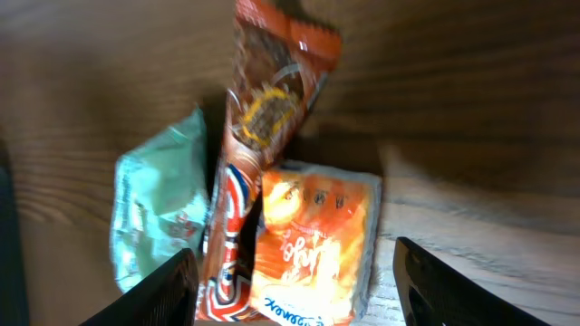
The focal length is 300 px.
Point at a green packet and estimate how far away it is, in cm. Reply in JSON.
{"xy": [159, 208], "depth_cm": 13.6}
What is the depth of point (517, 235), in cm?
11.2
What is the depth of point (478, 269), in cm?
12.0
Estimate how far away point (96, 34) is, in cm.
23.5
